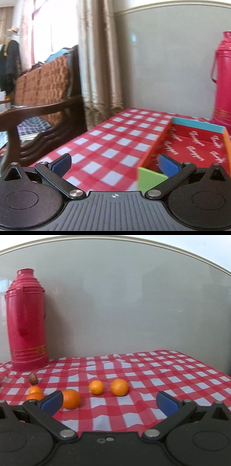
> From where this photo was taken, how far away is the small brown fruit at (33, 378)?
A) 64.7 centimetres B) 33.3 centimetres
B)
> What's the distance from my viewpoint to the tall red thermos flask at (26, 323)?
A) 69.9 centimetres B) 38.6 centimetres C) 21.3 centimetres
B)
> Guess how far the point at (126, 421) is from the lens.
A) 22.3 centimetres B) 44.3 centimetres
A)
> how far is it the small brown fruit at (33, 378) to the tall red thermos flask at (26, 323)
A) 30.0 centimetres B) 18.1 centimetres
B)
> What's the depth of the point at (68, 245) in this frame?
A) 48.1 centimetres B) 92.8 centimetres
A)
